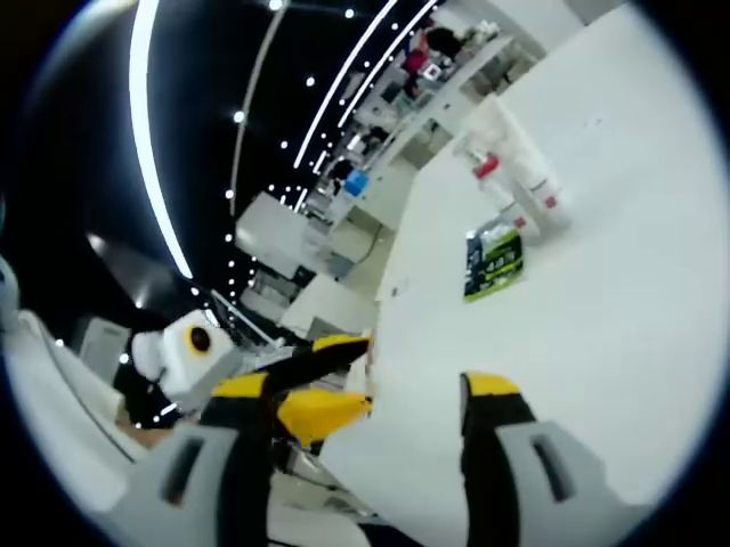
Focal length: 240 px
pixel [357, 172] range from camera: 118.0 inches
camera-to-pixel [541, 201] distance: 8.6 inches
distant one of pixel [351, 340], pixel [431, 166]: Pixel [431, 166]
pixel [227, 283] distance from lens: 182.2 inches
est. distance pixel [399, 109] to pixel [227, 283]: 214.4 inches
